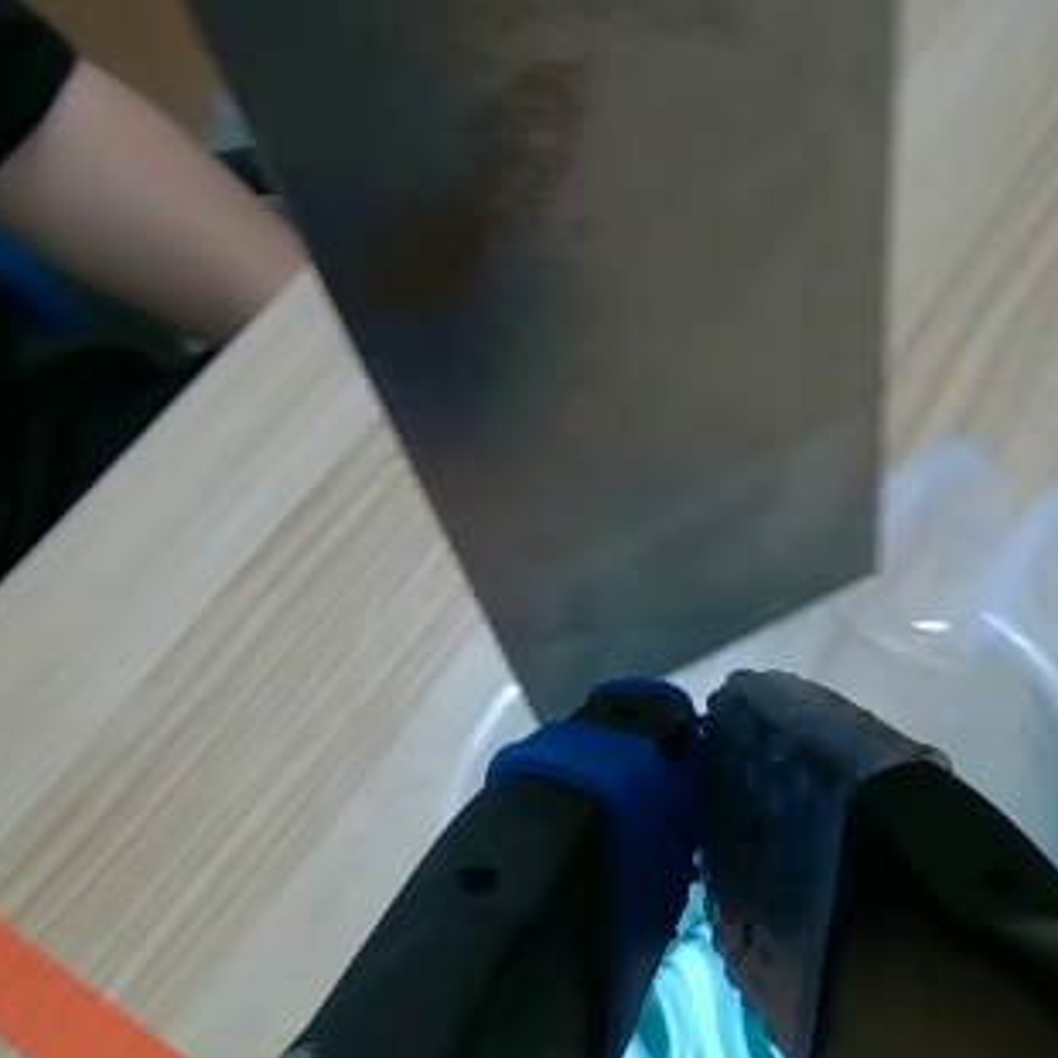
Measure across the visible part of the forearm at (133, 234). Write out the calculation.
True size ≈ 8.6 cm
Edges: (91, 285), (203, 152)
Size in the image = √((203 - 91)² + (285 - 152)²) = 174 px
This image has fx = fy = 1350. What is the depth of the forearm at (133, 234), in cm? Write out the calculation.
Depth = focal length · true size / size in the image = 1350 · 8.6 / 174 = 66.7 cm
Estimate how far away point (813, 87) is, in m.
0.092
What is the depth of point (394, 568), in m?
0.357
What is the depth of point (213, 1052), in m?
0.287
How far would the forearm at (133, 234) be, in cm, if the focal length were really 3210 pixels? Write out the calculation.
Depth = focal length · true size / size in the image = 3210 · 8.6 / 174 = 158.7 cm
